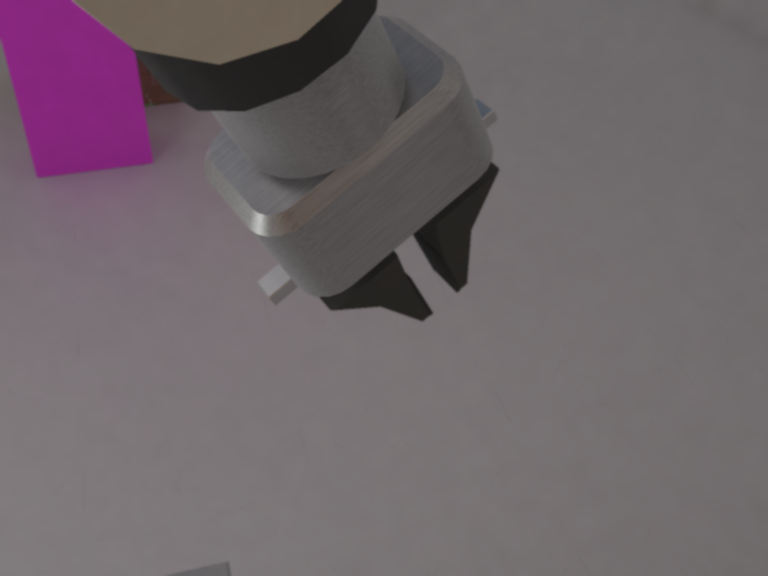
**Question:** Let me know the depth of the spot at pixel x=296, y=156.
A: 0.174 meters B: 0.415 meters C: 0.269 meters D: 0.640 meters
**Answer:** C

**Question:** Would you say the spot at pixel x=414, y=43 or the spot at pixel x=285, y=49 is farther from the camera?
A: the spot at pixel x=414, y=43 B: the spot at pixel x=285, y=49
**Answer:** A

**Question:** The spot at pixel x=205, y=104: more than 0.58 meters from the lens or not?
A: No B: Yes
**Answer:** A

**Question:** Of the spot at pixel x=68, y=462 and the spot at pixel x=412, y=76, which one is farther from the camera?
A: the spot at pixel x=68, y=462 B: the spot at pixel x=412, y=76
**Answer:** A

**Question:** What depth does the camera see the spot at pixel x=444, y=192 at?
A: 0.308 meters B: 0.165 meters C: 0.089 meters
**Answer:** A

